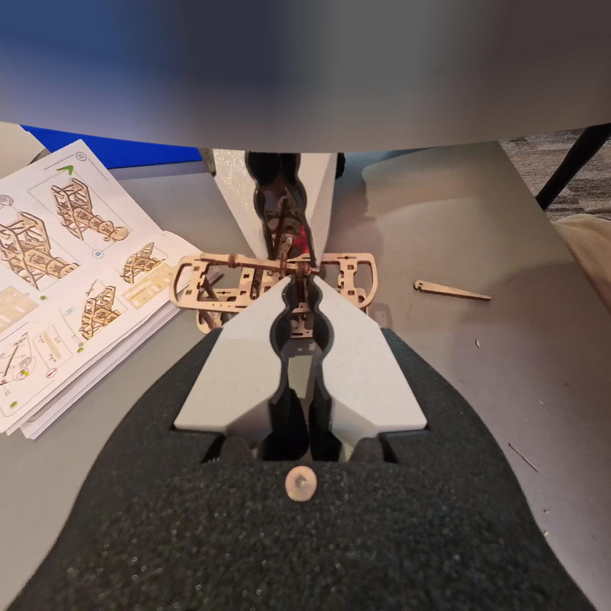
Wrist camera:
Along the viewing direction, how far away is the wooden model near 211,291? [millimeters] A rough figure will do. About 165mm from the camera.
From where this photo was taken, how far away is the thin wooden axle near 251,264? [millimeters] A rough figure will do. Approximately 145mm.
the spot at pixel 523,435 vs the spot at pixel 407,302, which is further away That would be the spot at pixel 407,302.
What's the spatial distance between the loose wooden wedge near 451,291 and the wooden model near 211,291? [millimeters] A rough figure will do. That's roughly 171mm.
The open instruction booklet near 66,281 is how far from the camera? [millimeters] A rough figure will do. 216mm from the camera.
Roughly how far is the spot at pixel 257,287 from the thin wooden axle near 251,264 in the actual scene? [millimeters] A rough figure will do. The distance is about 21mm.
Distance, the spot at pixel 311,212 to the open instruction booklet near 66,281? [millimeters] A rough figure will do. Around 221mm, point to point.
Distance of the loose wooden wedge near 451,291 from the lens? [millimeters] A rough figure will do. It's roughly 191mm from the lens.
